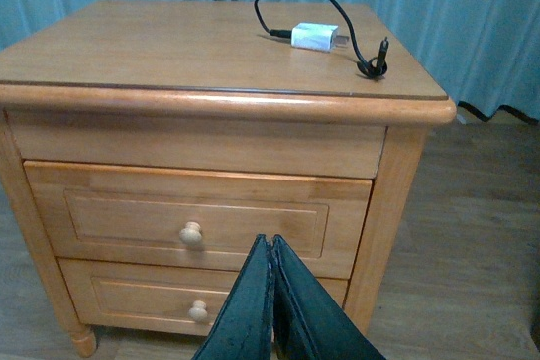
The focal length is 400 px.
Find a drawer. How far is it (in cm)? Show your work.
Pixel: (102, 212)
Edges: (38, 207), (361, 229)
Span in the image = √((361 - 38)² + (229 - 207)²) = 324 px
Actual span ≈ 36.9 cm
Distance from the camera = focal length × actual span / span in the image = 400 × 36.9 / 324 = 45.6 cm
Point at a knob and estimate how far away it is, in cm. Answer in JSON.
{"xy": [197, 311], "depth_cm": 51.8}
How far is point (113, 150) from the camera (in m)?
0.410
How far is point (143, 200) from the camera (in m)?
0.439
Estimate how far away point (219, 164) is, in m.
0.404
